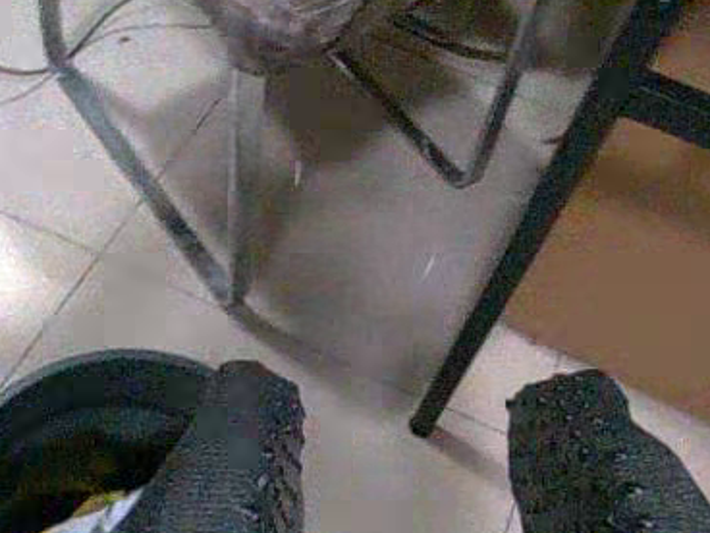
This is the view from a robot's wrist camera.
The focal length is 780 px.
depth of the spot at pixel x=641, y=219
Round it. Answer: 0.70 m
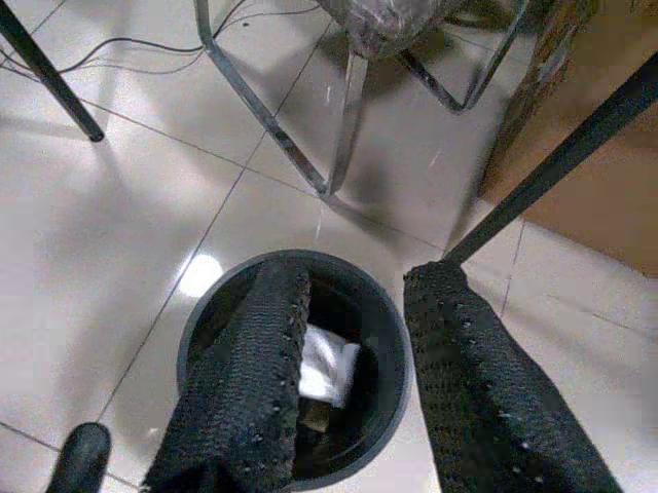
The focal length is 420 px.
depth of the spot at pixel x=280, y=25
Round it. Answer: 0.89 m
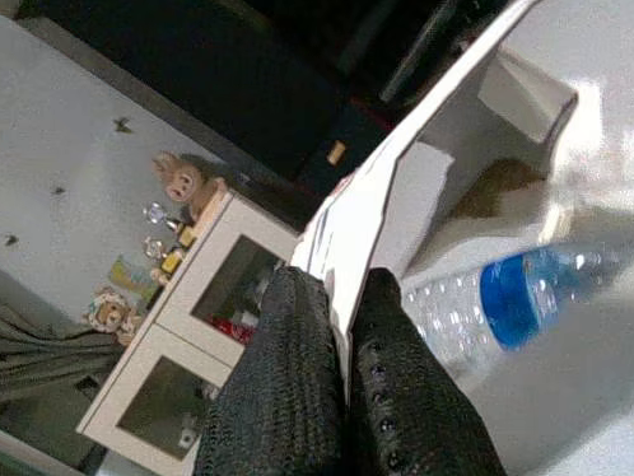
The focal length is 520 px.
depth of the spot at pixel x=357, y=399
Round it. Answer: 0.07 m
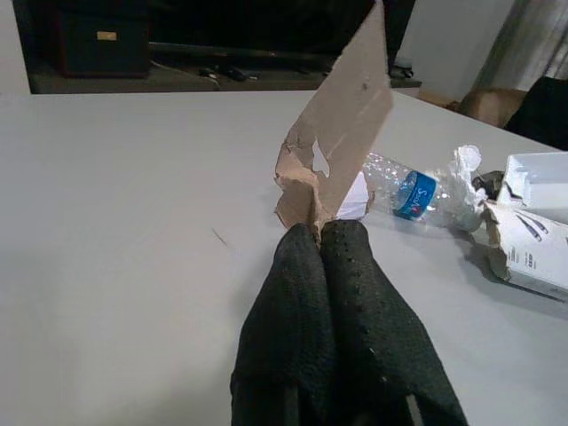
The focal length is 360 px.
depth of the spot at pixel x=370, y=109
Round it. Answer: 0.14 m
